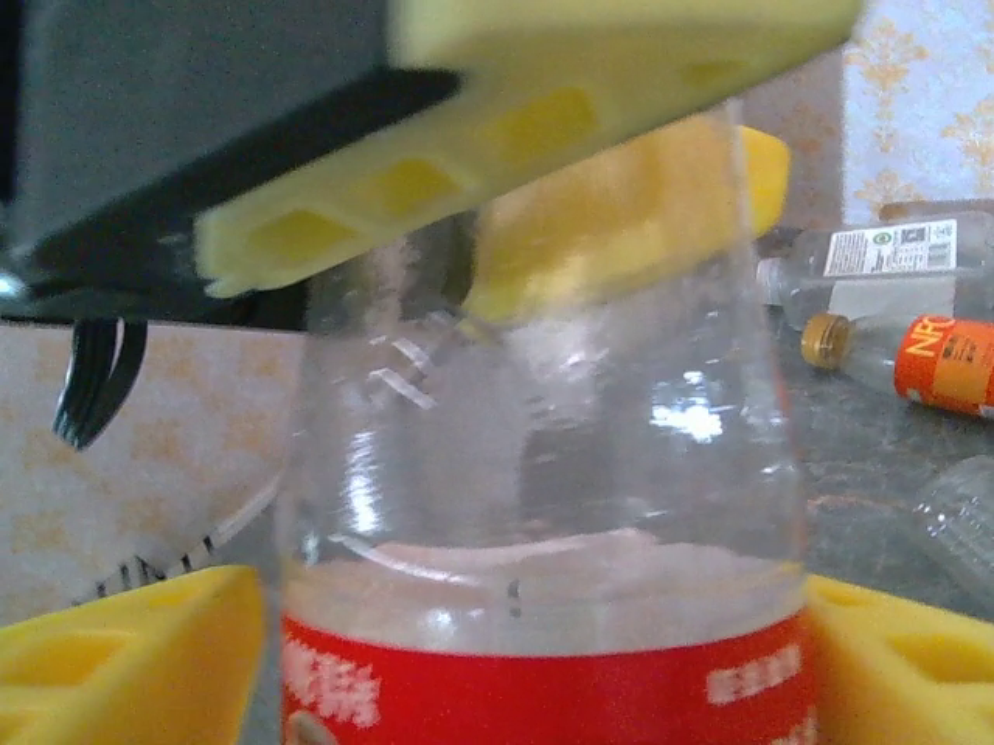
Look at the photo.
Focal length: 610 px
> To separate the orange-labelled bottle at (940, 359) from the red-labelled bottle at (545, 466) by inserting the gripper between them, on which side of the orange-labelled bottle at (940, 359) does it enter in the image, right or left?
left
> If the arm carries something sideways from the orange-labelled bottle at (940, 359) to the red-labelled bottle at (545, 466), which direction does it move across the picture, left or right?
left
